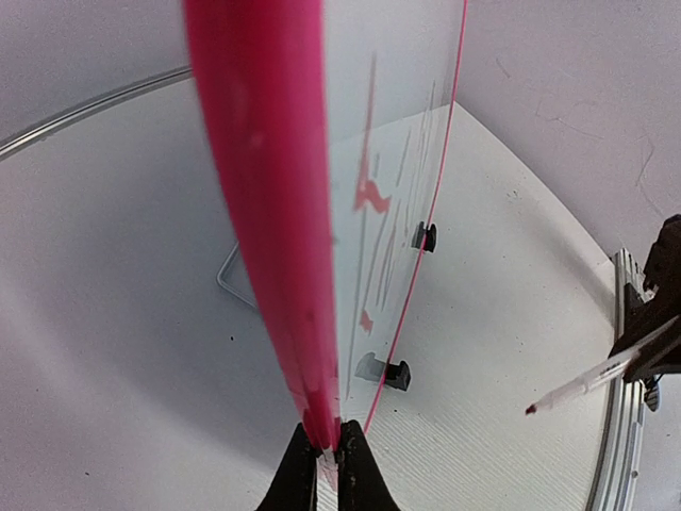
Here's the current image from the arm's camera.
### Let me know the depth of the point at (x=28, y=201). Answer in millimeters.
About 240 mm

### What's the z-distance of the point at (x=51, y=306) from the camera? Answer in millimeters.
About 211 mm

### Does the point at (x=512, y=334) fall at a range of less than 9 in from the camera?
No

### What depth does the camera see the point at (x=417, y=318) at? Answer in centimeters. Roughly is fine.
About 33 cm

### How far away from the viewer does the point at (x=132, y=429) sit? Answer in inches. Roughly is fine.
About 8 in

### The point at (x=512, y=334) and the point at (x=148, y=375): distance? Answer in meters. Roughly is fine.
About 0.36 m

